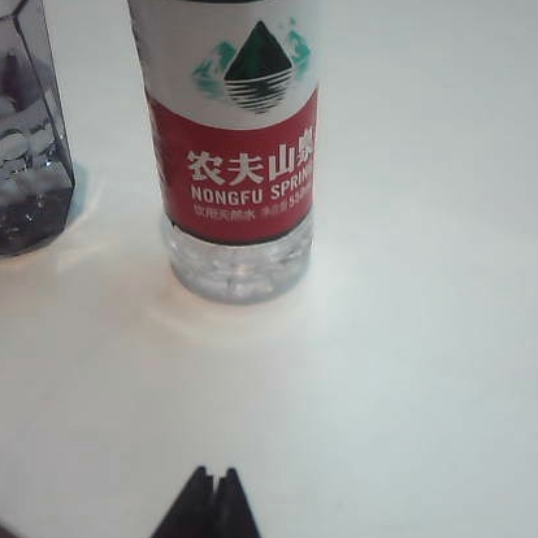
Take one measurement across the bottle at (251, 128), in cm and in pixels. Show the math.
Physical span ≈ 5.5 cm
Endpoints: (152, 128), (315, 128)
Apparent span = 315 - 152 = 163 px
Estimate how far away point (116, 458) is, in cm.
19.9
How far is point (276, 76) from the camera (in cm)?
17.6
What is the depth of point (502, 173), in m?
0.315
